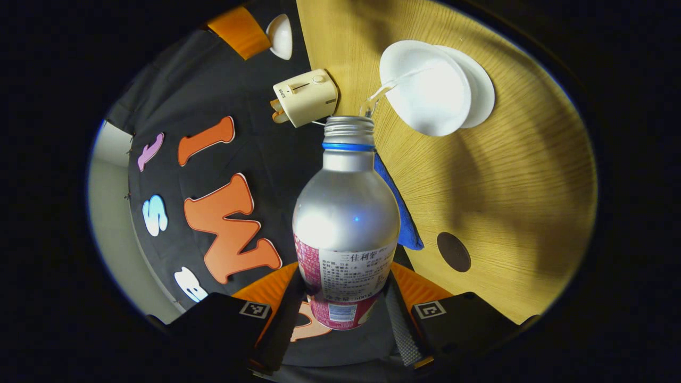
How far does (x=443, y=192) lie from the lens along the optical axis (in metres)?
0.21

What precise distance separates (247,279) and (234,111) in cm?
67.4

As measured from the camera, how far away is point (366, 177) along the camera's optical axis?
0.08 m

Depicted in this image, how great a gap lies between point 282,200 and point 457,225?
1.562 ft

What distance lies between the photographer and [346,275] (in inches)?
3.10

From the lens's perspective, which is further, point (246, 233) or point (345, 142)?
point (246, 233)

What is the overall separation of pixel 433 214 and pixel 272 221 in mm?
448

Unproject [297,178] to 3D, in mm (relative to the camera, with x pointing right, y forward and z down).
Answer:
(-138, 541, -60)

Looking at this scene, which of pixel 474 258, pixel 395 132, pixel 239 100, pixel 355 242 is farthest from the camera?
pixel 239 100

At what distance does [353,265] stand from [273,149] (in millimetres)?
592

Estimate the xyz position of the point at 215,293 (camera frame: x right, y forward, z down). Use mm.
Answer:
(-71, 61, 64)

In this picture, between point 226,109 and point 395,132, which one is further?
point 226,109

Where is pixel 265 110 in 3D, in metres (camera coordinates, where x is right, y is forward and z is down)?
(-0.266, 0.493, -0.342)

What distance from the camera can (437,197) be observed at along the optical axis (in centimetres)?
23.1

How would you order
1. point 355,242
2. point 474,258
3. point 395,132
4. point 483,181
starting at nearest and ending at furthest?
1. point 355,242
2. point 483,181
3. point 474,258
4. point 395,132

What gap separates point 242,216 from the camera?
491 millimetres

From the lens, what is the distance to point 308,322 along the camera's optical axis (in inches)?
17.14

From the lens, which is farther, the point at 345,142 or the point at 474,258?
the point at 474,258

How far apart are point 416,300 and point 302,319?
591 mm

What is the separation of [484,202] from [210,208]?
72.1cm

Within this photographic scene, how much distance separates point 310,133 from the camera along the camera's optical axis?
57.7 centimetres

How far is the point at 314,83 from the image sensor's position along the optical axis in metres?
0.33

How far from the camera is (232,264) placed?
448 millimetres
